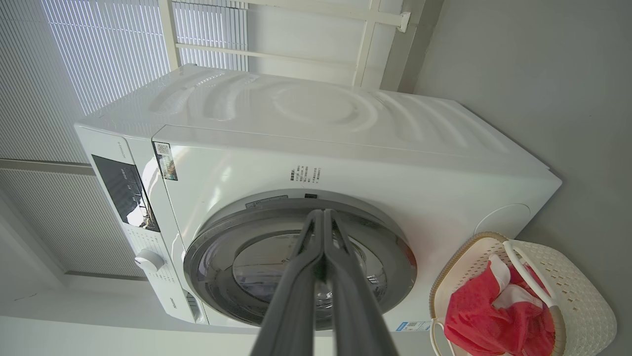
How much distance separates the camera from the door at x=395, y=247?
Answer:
Roughly 0.435 m from the viewpoint.
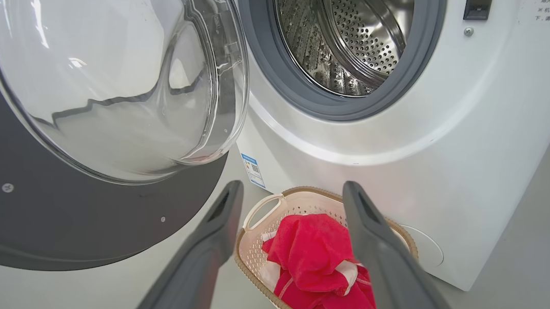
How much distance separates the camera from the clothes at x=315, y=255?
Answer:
Roughly 0.393 m from the viewpoint.
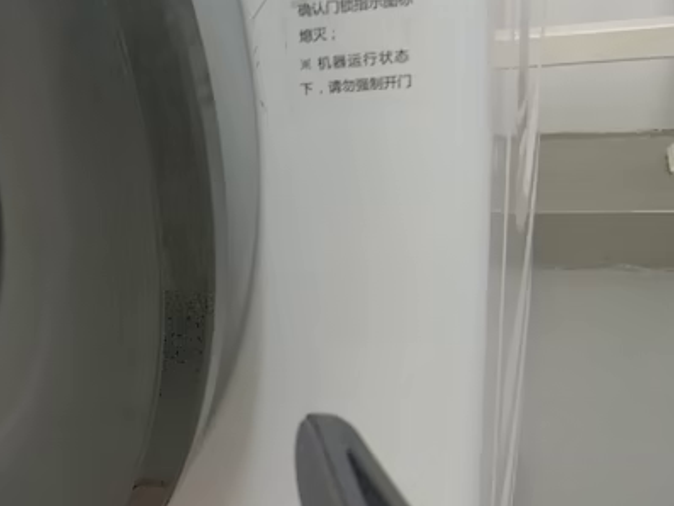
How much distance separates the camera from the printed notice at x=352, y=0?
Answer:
Roughly 0.227 m from the viewpoint.
